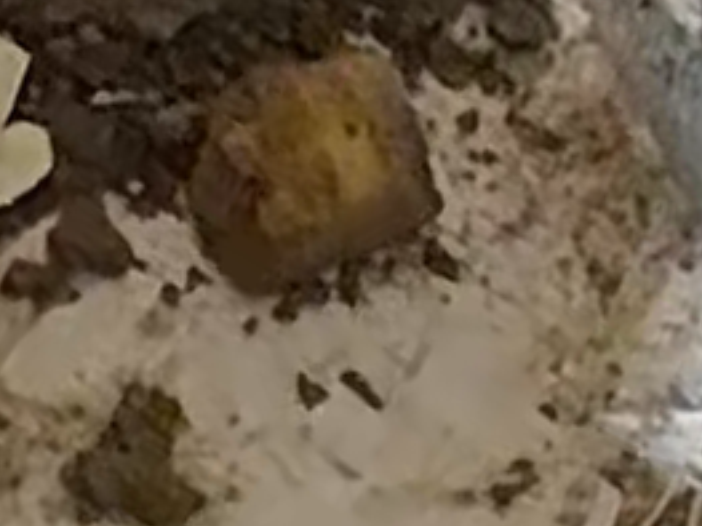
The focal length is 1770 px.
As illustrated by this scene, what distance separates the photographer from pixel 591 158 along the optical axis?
63.6 cm

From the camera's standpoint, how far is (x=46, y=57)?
0.614 metres

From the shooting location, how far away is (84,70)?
61.5 cm

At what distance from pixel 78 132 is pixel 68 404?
0.098 meters

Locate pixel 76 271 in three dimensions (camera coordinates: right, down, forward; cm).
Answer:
(-9.3, 0.3, 60.1)

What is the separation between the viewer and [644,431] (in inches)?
23.28

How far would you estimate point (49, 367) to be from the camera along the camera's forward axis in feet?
1.913

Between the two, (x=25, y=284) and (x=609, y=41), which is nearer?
(x=25, y=284)

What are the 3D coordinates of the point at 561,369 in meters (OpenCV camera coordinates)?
(0.071, 0.036, 0.599)

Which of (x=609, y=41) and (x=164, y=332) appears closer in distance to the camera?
(x=164, y=332)

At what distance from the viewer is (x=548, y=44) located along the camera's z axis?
657 millimetres

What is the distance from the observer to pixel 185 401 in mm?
583

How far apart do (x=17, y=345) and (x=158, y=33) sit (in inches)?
4.73

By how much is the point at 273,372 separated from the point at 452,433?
62 millimetres

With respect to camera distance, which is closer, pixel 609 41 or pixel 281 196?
pixel 281 196

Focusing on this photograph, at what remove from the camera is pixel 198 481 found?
1.871ft

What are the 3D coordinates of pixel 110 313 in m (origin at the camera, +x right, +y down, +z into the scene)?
(-0.081, 0.017, 0.595)

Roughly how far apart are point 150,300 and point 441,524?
123 millimetres

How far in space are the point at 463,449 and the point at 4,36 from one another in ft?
0.695

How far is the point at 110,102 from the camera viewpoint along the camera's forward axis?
0.614 meters

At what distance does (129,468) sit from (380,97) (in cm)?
15.3
